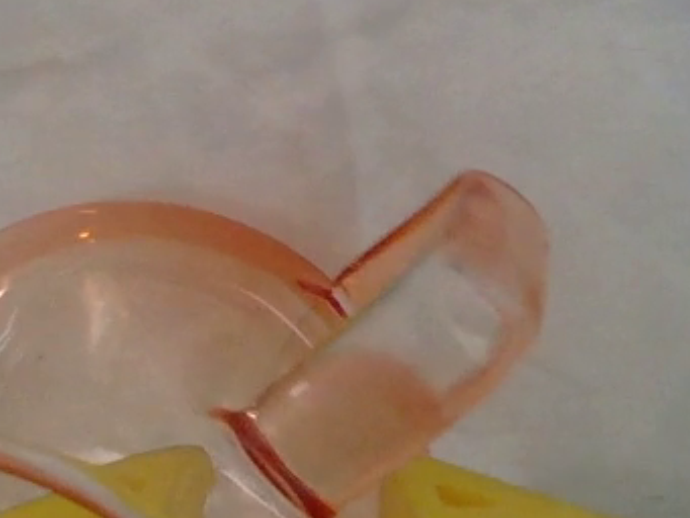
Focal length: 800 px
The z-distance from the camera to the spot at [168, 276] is 6 inches.
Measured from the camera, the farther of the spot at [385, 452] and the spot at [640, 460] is the spot at [640, 460].
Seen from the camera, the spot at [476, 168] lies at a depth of 6 inches.
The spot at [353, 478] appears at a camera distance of 4 inches.
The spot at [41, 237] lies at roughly 6 inches from the camera.
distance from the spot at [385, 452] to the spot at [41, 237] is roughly 3 inches
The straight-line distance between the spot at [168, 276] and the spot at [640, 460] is 4 inches.
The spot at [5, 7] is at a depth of 6 inches.
